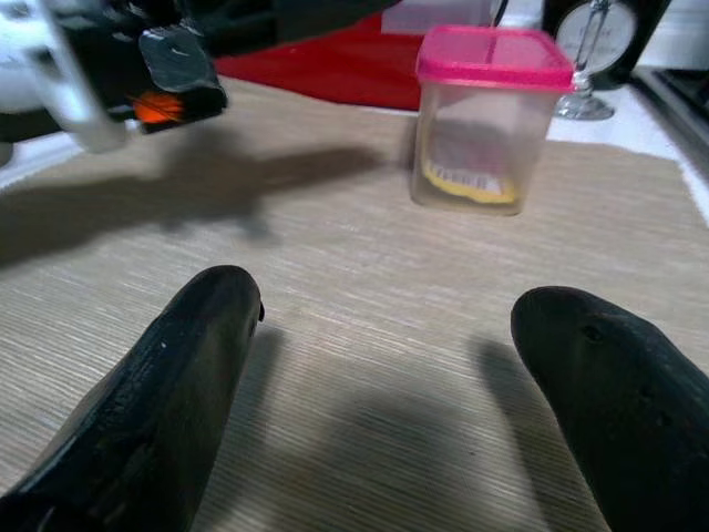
<question>Which of the surface at (267, 30) and the surface at (383, 175) is the camera farther from?</question>
<answer>The more distant is the surface at (383, 175).</answer>
<question>Which of the surface at (387, 297) and the surface at (39, 71) is the camera farther from?</question>
<answer>The more distant is the surface at (387, 297).</answer>
<question>Which of the surface at (482, 87) and the surface at (686, 49) is the camera farther from?</question>
<answer>The more distant is the surface at (686, 49).</answer>
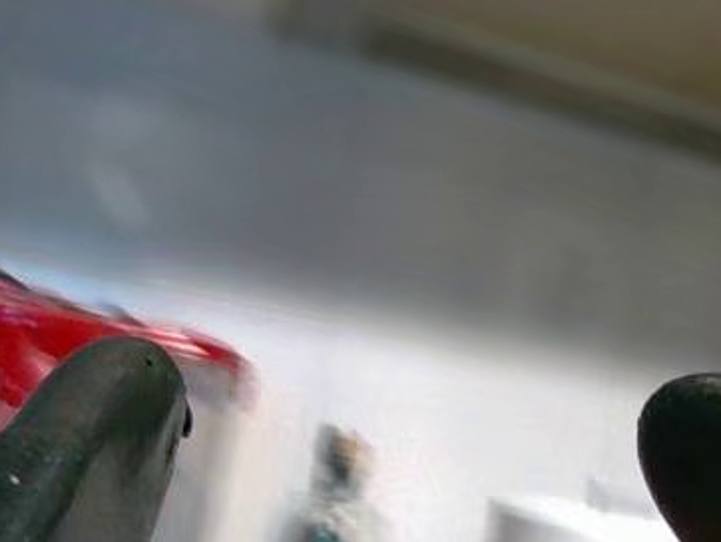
<question>Which of the surface at (708, 489) and the surface at (319, 383) is the camera farther from?</question>
<answer>The more distant is the surface at (319, 383).</answer>
<question>Which of the surface at (702, 224) and the surface at (12, 327) is the camera farther from?</question>
<answer>The more distant is the surface at (702, 224).</answer>
<question>Which of the surface at (128, 433) and the surface at (694, 204) is the camera farther from?</question>
<answer>The more distant is the surface at (694, 204).</answer>
